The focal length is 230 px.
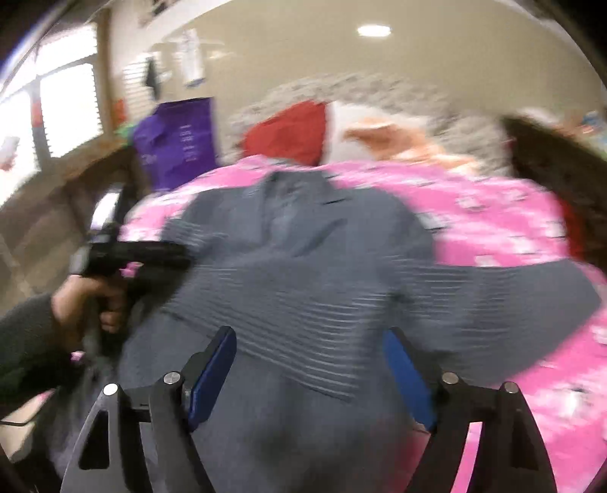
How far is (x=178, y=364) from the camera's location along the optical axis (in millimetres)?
199

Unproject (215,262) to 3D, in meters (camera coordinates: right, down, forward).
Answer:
(-0.130, -0.009, 0.317)

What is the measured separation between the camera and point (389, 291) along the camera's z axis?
8.96 inches

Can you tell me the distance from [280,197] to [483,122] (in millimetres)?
923

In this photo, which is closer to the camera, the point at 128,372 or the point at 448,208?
the point at 128,372

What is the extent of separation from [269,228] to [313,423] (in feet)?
0.859

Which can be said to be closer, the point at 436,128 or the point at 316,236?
the point at 316,236

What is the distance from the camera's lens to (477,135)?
62.9 cm

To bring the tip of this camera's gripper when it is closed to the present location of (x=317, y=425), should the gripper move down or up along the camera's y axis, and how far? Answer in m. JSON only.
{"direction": "down", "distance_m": 0.086}

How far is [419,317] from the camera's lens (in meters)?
0.177

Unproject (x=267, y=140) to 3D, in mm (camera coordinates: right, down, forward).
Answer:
(-157, -507, 819)

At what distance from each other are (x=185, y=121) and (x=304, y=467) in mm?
885

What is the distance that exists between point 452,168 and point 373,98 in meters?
0.467

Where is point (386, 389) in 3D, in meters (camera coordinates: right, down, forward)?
(0.064, 0.098, 0.166)

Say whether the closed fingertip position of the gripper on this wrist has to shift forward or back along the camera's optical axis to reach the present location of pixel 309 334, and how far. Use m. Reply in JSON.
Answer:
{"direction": "forward", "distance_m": 0.089}

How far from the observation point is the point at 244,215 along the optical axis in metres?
0.351

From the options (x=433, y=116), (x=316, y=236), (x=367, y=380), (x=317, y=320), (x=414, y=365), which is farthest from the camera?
(x=433, y=116)

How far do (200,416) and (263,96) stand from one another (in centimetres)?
132.1

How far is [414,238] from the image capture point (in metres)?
0.257

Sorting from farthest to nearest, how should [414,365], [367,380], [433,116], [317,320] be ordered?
[433,116]
[317,320]
[367,380]
[414,365]

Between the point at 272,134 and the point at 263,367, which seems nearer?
the point at 263,367

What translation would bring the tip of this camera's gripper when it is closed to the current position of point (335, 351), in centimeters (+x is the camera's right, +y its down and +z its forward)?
(2.4, 3.7, 7.1)

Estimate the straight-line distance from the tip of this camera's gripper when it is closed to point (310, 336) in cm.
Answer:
9.1

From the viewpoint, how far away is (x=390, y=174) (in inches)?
16.84

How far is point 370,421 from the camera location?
14.9 centimetres

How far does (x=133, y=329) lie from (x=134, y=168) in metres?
2.558

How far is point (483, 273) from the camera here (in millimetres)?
224
